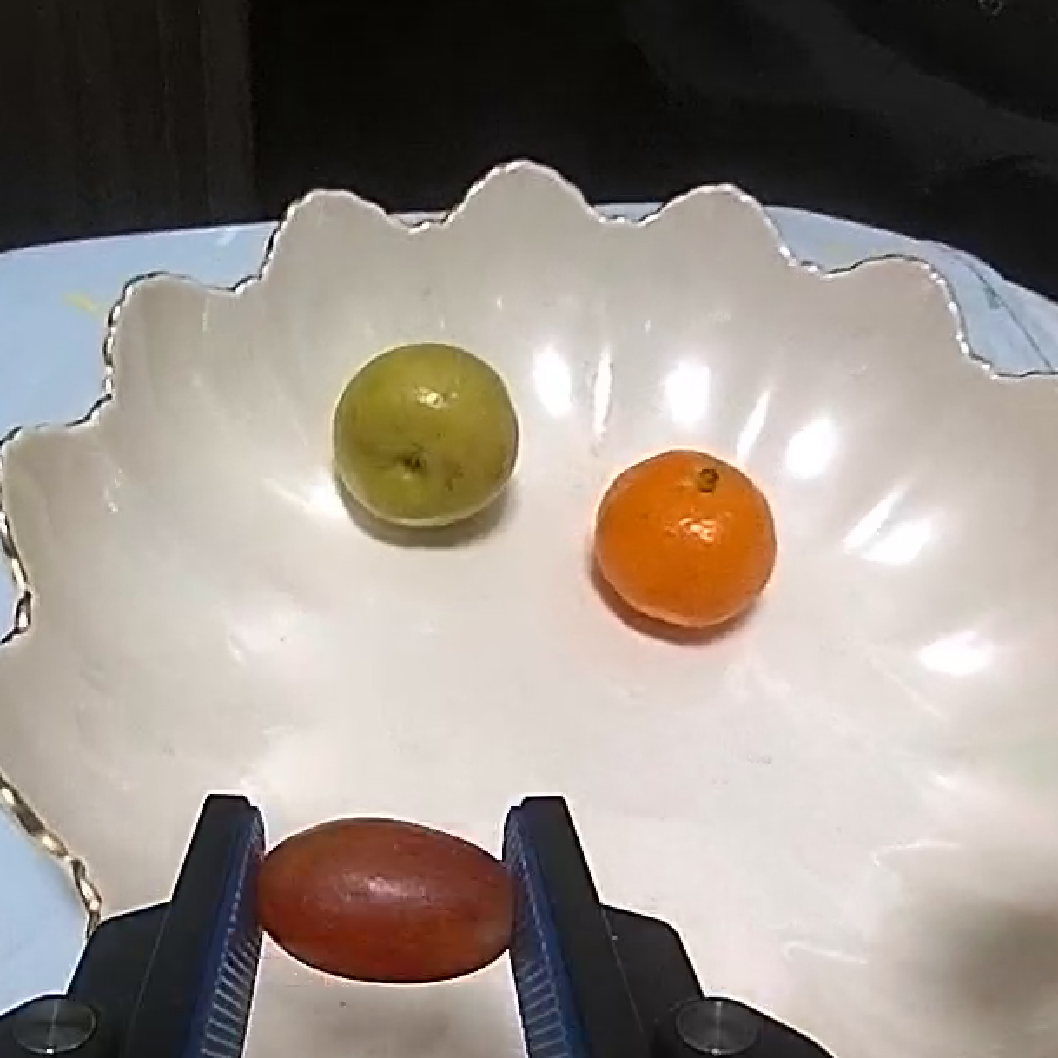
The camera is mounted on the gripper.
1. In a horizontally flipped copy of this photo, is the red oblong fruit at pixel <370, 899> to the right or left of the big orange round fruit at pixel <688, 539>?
right
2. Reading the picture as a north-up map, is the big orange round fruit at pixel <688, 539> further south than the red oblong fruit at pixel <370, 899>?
no
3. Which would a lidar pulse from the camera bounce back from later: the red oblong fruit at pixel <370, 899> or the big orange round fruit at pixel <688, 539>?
the big orange round fruit
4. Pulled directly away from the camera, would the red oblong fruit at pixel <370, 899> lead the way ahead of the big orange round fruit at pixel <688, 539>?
no
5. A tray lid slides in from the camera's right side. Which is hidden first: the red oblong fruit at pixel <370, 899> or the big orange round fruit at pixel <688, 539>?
the big orange round fruit
